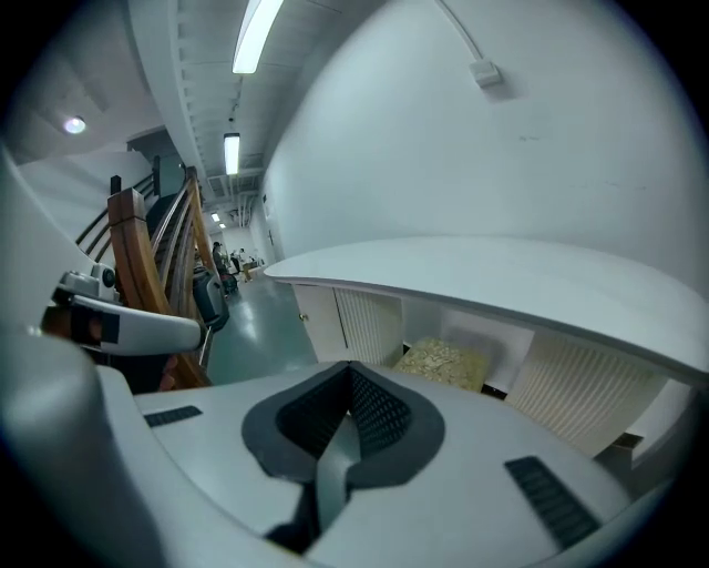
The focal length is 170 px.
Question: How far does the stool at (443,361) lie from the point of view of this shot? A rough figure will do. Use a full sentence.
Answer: In this image, the depth of the stool at (443,361) is roughly 42 centimeters.

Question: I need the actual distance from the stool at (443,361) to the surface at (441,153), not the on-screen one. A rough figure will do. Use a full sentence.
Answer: From the stool at (443,361) to the surface at (441,153) it is 74 centimeters.

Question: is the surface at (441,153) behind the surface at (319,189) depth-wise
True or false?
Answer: False.

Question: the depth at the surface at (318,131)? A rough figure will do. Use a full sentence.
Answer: The range from the camera to the surface at (318,131) is 106 centimeters.

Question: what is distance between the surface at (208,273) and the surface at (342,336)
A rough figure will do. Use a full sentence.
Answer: The estimated distance from the surface at (342,336) to the surface at (208,273) is 221 centimeters.

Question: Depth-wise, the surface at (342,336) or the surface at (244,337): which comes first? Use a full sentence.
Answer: In this photo, of the surface at (342,336) and the surface at (244,337), the one closer to the camera is the surface at (342,336).

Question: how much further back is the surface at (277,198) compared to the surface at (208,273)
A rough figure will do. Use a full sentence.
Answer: The extra depth of the surface at (277,198) over the surface at (208,273) is 55 centimeters.

